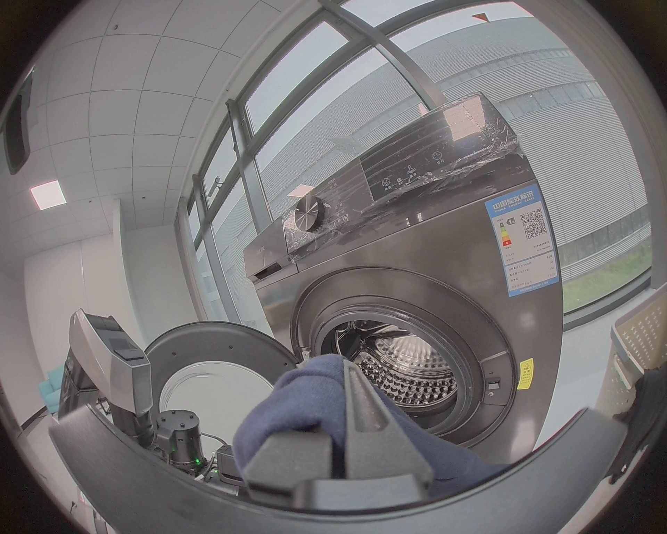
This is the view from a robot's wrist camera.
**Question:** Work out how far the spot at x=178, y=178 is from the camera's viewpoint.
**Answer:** 2.10 metres, roughly.

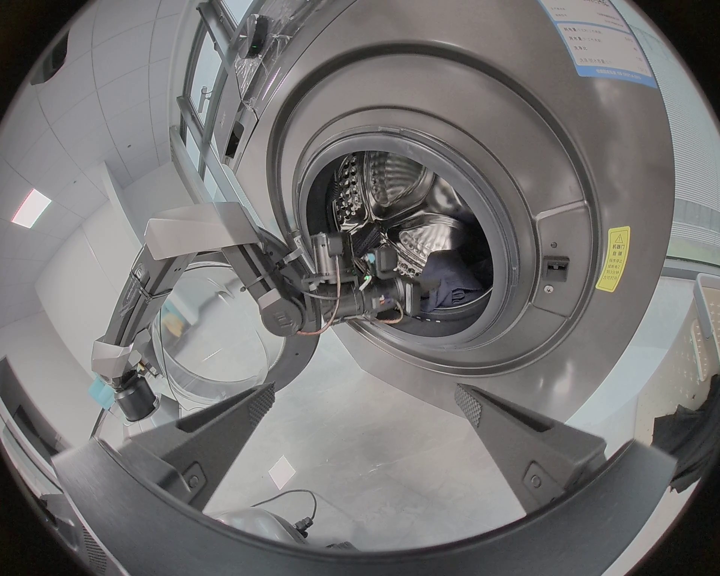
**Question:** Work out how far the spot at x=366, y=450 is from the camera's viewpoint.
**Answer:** 0.44 metres, roughly.

